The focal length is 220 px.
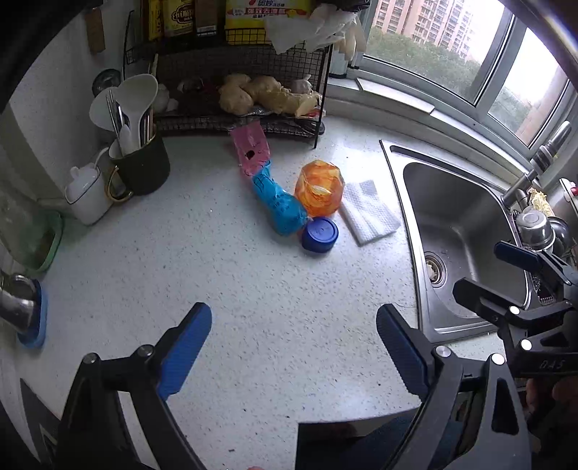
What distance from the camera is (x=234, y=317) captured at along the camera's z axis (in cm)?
23.0

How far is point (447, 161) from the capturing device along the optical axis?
437 millimetres

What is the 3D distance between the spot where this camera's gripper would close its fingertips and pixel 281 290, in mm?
123

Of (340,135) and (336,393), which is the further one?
(340,135)

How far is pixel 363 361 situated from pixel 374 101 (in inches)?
20.27

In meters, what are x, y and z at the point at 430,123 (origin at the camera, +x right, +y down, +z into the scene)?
(0.357, -0.309, 0.428)

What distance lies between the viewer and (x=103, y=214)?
26.7 centimetres

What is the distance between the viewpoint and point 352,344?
227mm

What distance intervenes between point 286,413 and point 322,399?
0.141 ft

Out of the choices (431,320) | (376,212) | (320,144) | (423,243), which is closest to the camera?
(431,320)

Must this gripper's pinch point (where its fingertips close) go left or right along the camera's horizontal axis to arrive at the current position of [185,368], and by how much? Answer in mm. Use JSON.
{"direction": "left", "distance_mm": 46}

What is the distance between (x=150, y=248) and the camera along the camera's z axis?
0.254 m

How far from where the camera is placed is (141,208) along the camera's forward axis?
282mm

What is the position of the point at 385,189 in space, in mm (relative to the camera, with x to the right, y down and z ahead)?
(163, -92, 352)

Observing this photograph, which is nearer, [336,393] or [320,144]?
[336,393]

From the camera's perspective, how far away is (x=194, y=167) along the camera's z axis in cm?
32.9

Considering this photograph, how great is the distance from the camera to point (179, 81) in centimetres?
33.5

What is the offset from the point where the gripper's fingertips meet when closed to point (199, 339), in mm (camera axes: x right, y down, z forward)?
(-45, 12, -38)

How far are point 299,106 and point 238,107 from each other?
9.9cm

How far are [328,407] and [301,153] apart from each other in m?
0.384

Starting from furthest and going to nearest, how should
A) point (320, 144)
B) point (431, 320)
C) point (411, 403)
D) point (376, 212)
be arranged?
point (320, 144), point (376, 212), point (431, 320), point (411, 403)

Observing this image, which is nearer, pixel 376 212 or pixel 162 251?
pixel 162 251

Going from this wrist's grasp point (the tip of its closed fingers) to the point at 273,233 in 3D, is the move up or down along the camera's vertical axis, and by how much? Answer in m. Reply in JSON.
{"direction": "up", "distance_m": 0.047}

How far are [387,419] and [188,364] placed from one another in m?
0.250

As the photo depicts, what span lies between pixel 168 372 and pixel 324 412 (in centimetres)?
20.3

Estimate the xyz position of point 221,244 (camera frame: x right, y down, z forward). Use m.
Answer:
(-0.089, 0.003, 0.270)

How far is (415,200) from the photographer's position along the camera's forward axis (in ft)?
1.719
